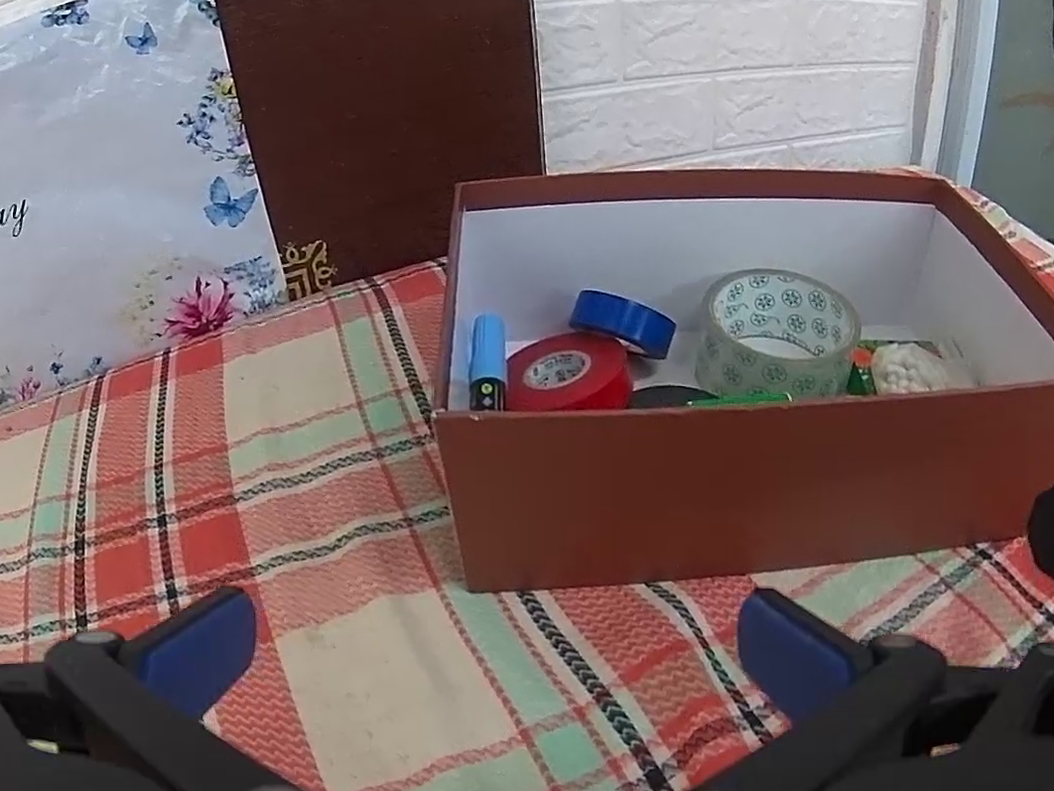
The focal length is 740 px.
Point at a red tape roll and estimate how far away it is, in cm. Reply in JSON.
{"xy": [564, 371], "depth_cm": 36.5}
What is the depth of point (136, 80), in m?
0.38
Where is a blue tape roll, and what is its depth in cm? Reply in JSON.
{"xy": [630, 322], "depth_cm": 36.3}
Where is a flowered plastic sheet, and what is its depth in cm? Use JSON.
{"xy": [35, 205], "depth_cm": 38.6}
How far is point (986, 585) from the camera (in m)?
0.27
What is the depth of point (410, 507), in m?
0.34
